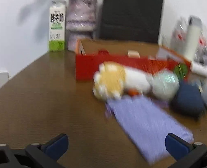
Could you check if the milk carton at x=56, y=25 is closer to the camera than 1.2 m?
yes
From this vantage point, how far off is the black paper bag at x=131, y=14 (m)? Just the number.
0.583
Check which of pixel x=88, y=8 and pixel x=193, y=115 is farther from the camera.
pixel x=88, y=8
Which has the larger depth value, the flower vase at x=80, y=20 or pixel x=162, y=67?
flower vase at x=80, y=20
